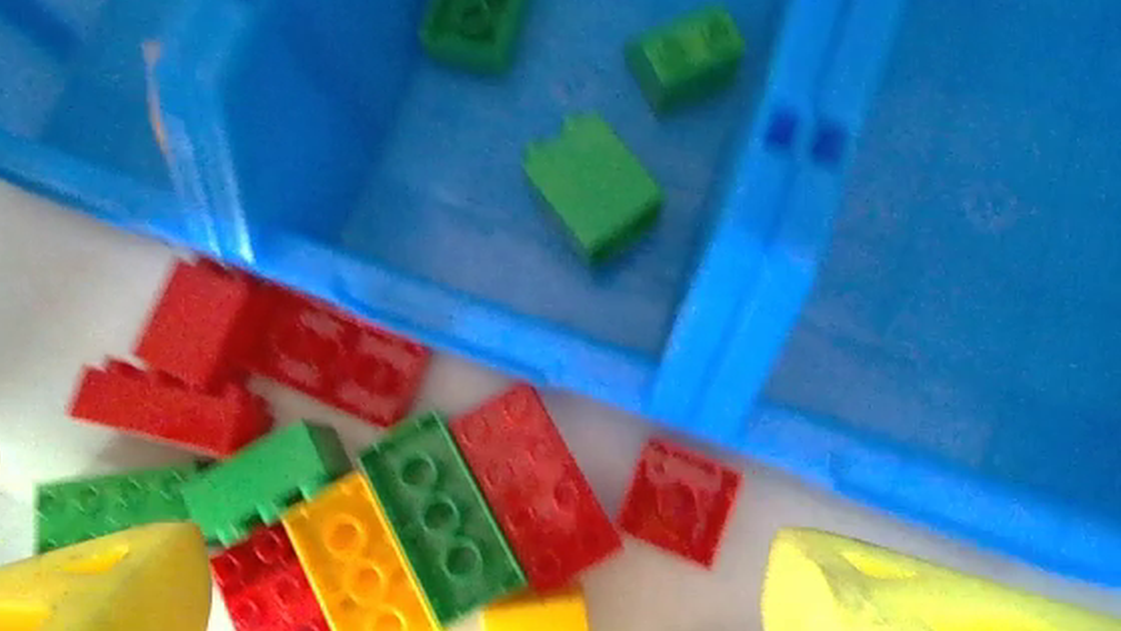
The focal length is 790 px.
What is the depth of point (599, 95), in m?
0.302
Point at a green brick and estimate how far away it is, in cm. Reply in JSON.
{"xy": [455, 547], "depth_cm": 25.5}
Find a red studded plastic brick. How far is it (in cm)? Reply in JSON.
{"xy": [557, 531], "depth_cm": 25.2}
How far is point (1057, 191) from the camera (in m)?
0.267
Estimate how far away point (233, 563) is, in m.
0.265
